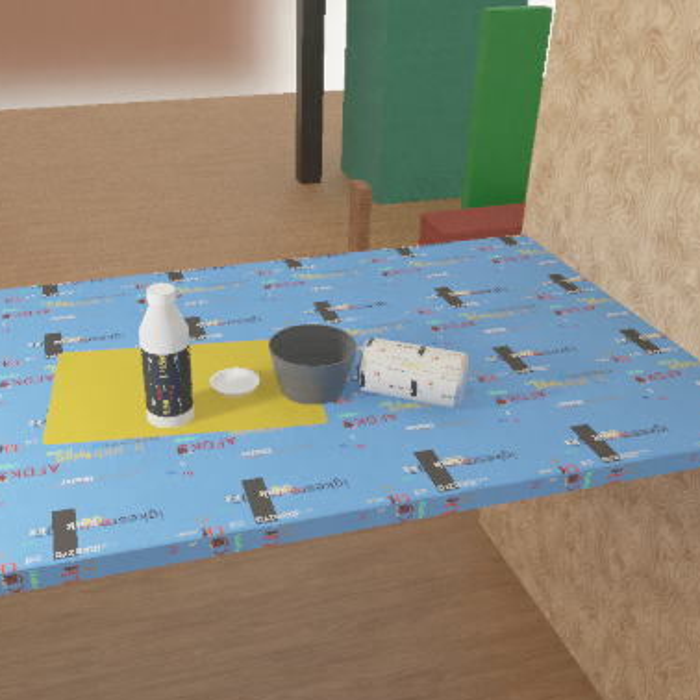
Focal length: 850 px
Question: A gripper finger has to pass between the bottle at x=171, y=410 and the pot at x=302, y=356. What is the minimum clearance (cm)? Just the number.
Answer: 10

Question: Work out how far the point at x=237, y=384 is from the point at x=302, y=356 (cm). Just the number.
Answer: 9

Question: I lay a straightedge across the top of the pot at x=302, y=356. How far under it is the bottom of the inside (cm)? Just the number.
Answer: 5

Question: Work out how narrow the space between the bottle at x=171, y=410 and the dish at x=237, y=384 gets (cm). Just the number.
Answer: 4

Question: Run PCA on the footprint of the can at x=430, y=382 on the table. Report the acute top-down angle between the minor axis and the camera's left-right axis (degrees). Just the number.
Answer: 75

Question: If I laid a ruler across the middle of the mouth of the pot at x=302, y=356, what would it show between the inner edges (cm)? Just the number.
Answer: 10

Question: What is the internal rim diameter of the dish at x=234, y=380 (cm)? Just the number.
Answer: 6

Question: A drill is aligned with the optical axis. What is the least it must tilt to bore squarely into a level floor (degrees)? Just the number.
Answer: 61

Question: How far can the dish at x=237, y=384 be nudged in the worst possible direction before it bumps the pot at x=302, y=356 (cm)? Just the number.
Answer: 2

